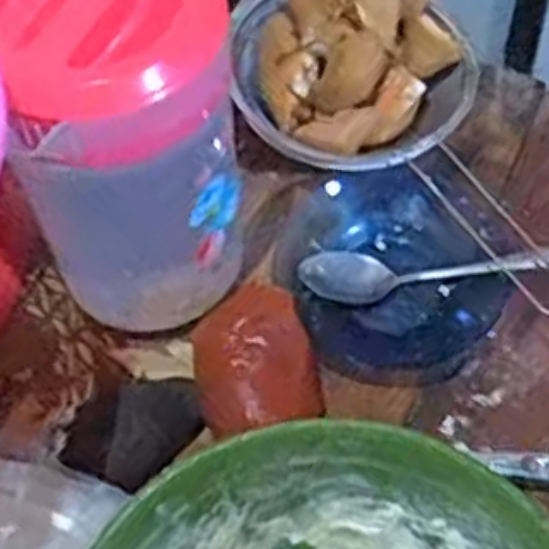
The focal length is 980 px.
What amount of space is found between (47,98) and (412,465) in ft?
0.791

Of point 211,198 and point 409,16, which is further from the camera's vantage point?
point 409,16

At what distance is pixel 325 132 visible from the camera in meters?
0.661

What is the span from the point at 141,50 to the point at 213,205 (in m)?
0.107

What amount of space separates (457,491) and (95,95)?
251 millimetres

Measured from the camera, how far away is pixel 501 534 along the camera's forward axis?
0.464 metres

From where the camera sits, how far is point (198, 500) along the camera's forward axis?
1.567ft

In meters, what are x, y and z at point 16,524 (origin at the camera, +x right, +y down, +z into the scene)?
(-0.125, 0.120, 0.502)

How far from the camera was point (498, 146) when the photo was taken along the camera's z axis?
0.710 meters

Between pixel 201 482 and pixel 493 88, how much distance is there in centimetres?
42.5

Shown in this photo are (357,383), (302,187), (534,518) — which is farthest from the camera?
(302,187)

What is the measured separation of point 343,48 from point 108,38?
22.7cm

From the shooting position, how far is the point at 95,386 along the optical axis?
2.005ft

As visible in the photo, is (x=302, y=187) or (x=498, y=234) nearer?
(x=498, y=234)

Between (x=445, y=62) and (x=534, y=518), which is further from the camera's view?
(x=445, y=62)

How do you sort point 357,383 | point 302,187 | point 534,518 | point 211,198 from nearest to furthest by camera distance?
point 534,518 < point 211,198 < point 357,383 < point 302,187

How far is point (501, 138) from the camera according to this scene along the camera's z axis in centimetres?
71.9

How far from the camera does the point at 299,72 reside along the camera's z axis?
652 mm

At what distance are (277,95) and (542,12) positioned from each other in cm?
114.3

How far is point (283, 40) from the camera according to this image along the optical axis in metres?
0.664

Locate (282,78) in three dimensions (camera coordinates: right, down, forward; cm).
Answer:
(0.5, -13.3, 65.9)

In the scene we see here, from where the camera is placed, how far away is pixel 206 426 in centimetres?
59.2

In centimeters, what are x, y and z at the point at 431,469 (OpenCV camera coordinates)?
(7.4, 9.2, 47.1)
